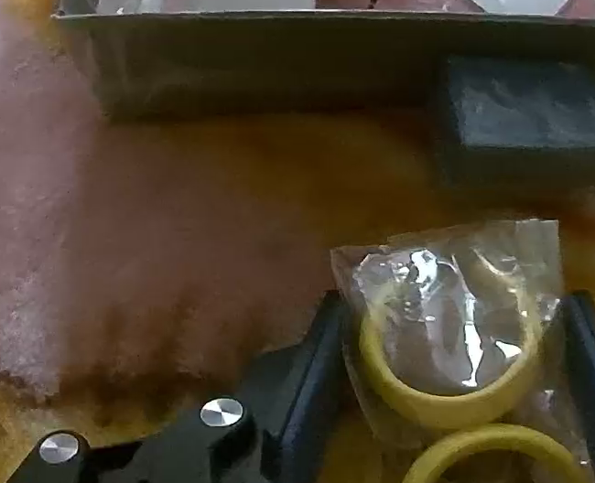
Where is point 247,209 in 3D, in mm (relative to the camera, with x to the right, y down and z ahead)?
(-12, -8, 139)

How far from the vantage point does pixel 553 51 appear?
0.123m

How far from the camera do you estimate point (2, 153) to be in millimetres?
155

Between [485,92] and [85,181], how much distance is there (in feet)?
0.350

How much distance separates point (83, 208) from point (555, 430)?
12.4 centimetres

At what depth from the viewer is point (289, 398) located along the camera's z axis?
0.088 meters

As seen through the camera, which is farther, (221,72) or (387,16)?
(221,72)

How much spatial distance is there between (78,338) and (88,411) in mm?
18

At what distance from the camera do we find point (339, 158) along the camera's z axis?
0.144 m

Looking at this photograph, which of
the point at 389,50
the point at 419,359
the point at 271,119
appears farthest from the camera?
the point at 271,119

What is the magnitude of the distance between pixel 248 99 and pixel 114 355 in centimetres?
7.3

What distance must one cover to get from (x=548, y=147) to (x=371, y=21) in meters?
0.049

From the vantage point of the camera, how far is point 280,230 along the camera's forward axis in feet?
0.447

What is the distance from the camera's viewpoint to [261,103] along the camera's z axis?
0.148 m

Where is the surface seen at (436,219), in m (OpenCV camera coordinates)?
(0.034, -0.005, 0.134)

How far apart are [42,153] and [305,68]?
0.082 meters

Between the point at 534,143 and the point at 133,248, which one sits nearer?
the point at 534,143

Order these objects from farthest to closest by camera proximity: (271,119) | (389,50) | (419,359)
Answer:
(271,119) → (389,50) → (419,359)

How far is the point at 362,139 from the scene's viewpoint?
5.74 inches

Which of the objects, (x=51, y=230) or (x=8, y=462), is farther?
(x=51, y=230)

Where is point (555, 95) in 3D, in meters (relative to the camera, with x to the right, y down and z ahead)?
(0.060, -0.035, 0.120)

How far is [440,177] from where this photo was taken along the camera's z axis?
0.133m

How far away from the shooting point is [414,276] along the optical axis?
11.7 cm
